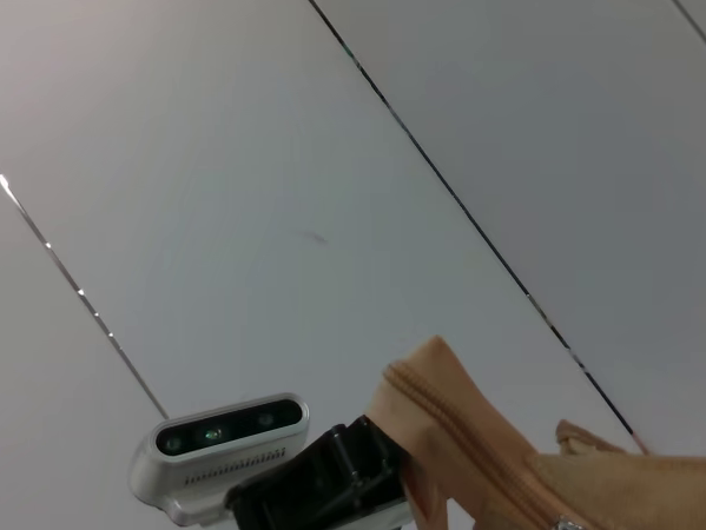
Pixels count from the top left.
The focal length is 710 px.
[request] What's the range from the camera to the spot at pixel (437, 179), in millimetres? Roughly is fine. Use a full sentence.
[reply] Along the camera's viewing axis, the spot at pixel (437, 179) is 847mm out.
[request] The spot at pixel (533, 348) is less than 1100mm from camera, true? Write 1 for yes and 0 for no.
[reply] 1
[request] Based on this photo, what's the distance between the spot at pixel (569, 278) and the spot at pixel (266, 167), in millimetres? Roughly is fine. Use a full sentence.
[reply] The vector from the spot at pixel (569, 278) to the spot at pixel (266, 167) has a length of 368mm.
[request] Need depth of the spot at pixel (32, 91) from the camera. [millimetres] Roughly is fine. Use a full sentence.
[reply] Measured from the camera, the spot at pixel (32, 91) is 793mm away.
